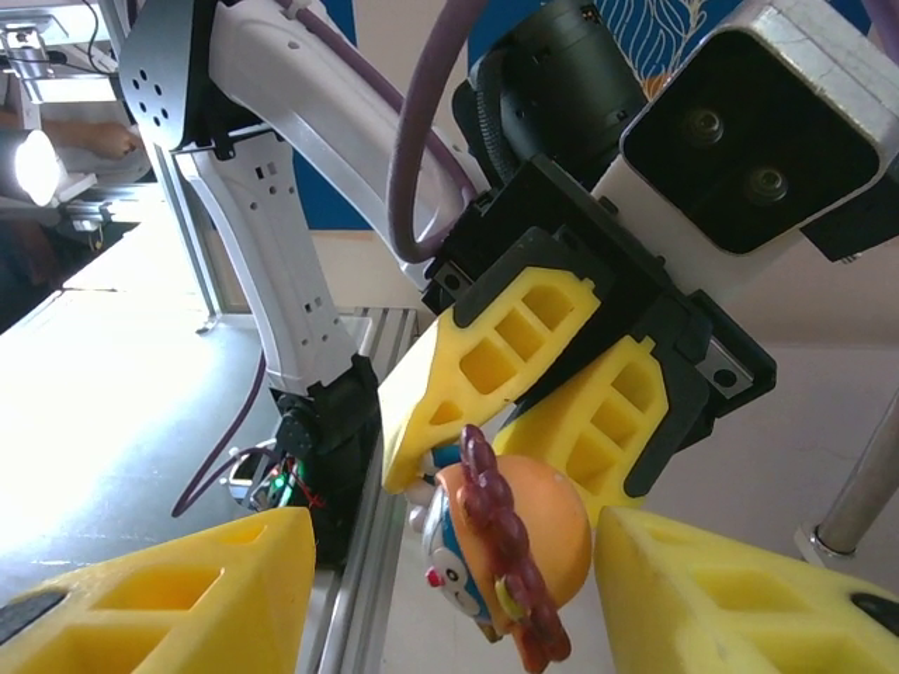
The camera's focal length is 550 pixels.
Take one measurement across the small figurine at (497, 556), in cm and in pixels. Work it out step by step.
True size ≈ 2.7 cm
Endpoints: (453, 604), (568, 481)
Size in the image = √((568 − 453)² + (604 − 481)²) = 168 px
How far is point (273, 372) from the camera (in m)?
0.453
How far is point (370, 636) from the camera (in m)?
0.430
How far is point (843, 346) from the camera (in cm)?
77.9
